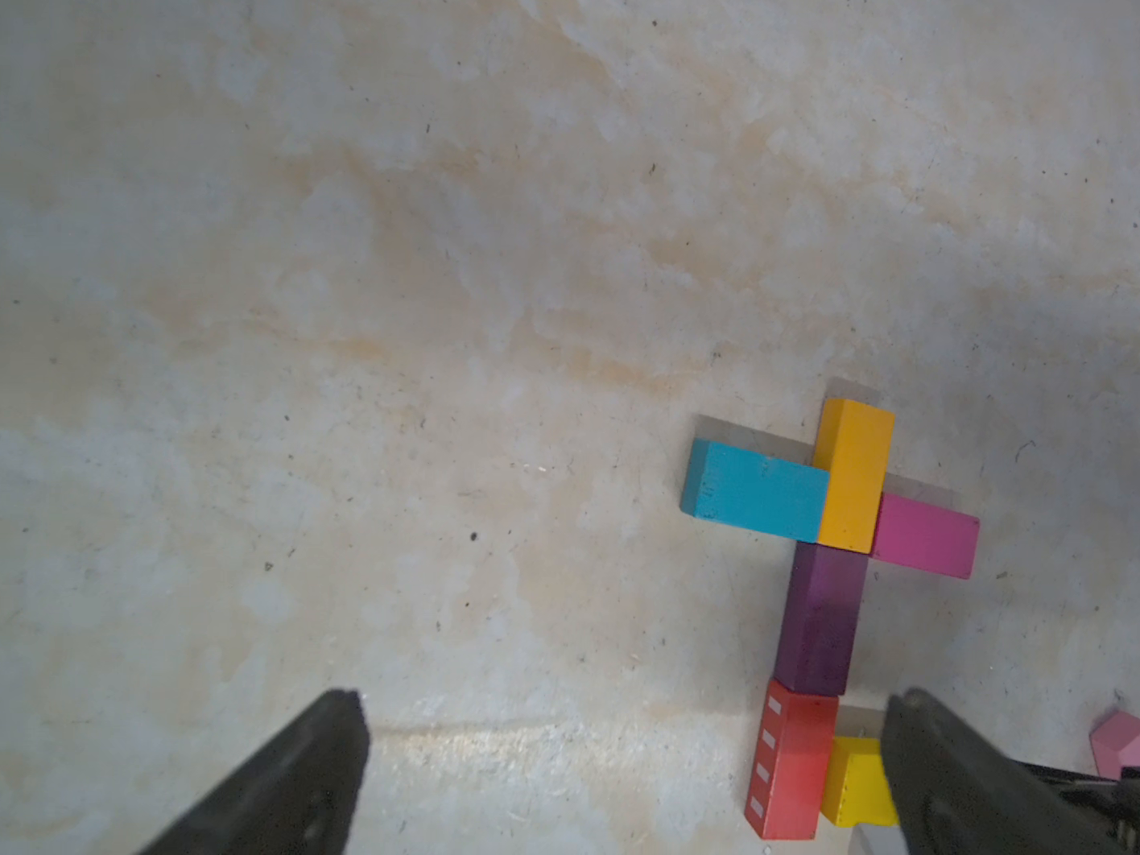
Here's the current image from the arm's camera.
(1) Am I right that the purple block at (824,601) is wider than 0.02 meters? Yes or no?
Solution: yes
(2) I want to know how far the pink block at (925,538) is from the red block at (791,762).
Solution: It's about 0.109 meters.
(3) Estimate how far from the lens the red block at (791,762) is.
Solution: It's about 0.225 meters away.
